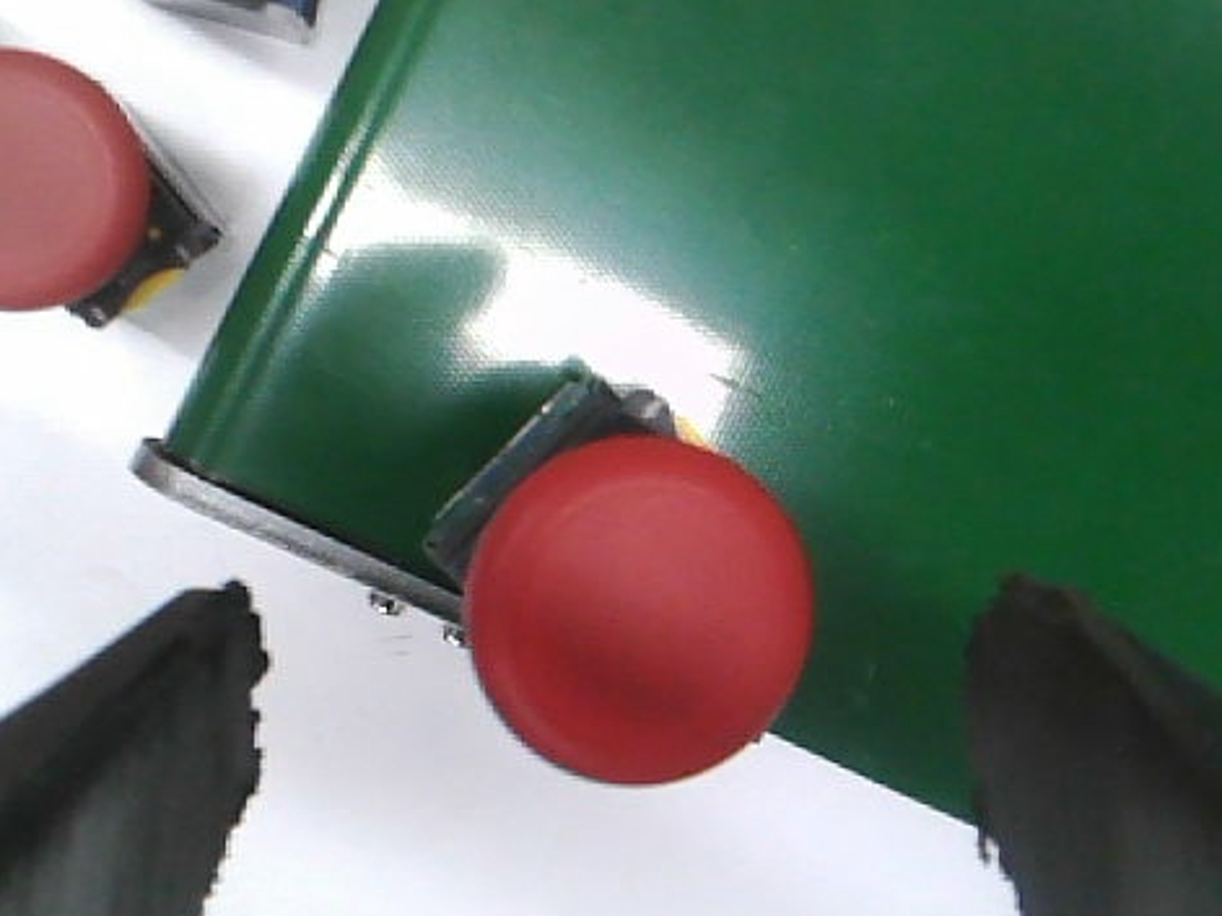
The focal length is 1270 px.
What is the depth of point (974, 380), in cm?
22.0
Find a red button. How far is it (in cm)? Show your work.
Pixel: (639, 598)
Endpoints: (465, 609), (810, 609)
Apparent span = 810 - 465 = 345 px
Physical span ≈ 4.1 cm
Depth = focal length × physical span / apparent span = 1270 × 4.1 / 345 = 15.1 cm
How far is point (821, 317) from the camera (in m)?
0.215
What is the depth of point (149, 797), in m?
0.094
